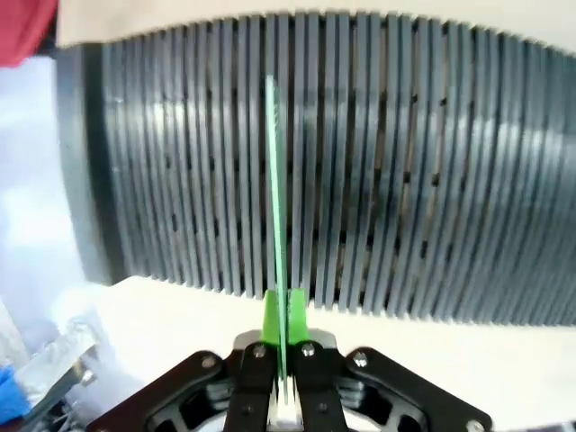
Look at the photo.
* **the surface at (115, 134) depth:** 0.190 m
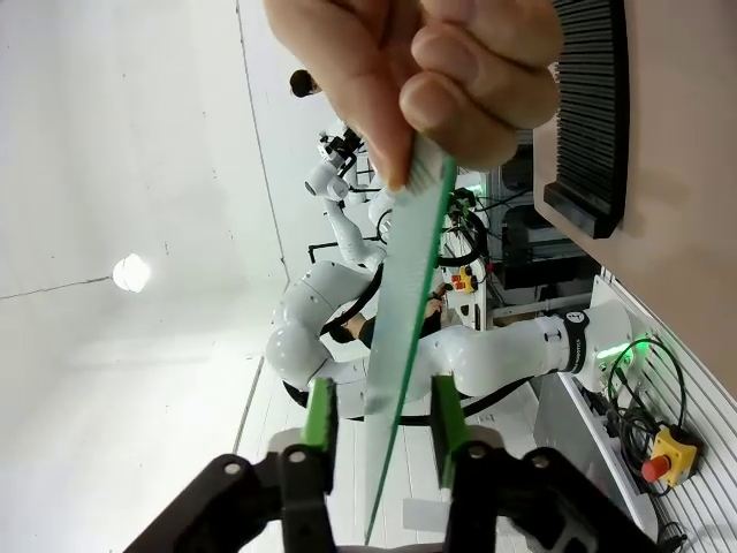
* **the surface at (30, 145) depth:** 3.829 m
